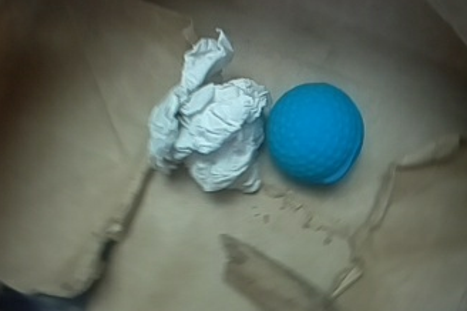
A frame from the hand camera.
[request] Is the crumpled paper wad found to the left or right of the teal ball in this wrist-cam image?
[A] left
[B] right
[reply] A
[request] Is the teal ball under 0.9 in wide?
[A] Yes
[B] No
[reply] B
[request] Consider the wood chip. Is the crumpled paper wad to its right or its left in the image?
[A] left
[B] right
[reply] A
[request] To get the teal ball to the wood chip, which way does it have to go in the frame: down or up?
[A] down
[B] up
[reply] A
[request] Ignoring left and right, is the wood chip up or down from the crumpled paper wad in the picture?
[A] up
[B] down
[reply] B
